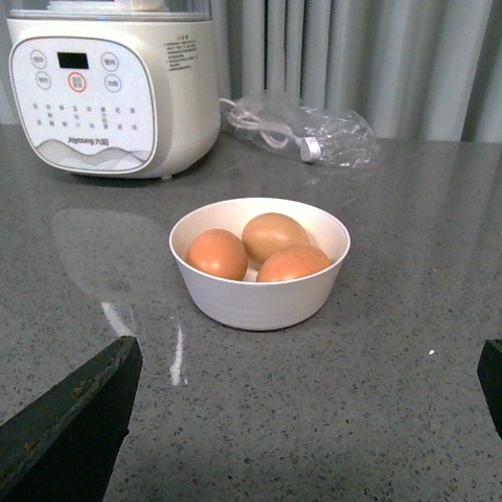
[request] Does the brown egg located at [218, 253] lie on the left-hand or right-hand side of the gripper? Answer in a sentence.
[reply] To center on the brown egg located at [218, 253], the arm must translate left.
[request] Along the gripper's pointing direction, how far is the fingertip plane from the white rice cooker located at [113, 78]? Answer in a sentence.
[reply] Only counting the approach direction, the white rice cooker located at [113, 78] is forward of the fingertip plane by 356 millimeters.
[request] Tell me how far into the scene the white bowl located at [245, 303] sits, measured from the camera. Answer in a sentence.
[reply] The distance between the lens and the white bowl located at [245, 303] is 241 millimeters.
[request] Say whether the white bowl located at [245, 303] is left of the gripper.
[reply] Yes
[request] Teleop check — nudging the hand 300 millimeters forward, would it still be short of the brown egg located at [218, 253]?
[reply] No
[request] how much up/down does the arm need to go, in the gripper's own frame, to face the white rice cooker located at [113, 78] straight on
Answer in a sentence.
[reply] From the hand camera's perspective, the white rice cooker located at [113, 78] is offset from the gripper centerline by 18 millimeters up.
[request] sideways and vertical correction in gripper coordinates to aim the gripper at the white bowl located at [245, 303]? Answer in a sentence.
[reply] The in-plane displacement from the gripper axis to the white bowl located at [245, 303] amounts to 22 millimeters left and 75 millimeters down.
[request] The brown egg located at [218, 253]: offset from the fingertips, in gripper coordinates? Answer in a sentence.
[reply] The TCP reaches the brown egg located at [218, 253] after a tool-frame translation of 41 millimeters left, 64 millimeters down and 159 millimeters forward.
